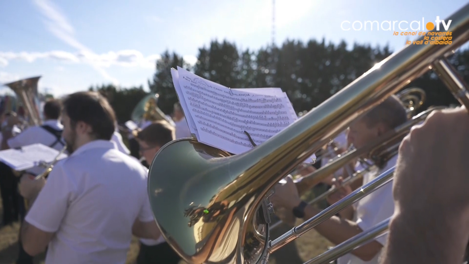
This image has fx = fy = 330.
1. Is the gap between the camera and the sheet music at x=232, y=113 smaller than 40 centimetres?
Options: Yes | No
No
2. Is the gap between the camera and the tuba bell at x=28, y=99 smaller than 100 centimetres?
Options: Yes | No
No
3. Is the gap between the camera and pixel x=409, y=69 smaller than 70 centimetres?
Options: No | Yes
Yes
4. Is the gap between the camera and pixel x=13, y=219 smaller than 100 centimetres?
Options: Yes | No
No
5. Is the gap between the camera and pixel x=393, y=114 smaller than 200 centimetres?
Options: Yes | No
Yes
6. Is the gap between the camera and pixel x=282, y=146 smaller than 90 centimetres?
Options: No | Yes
Yes
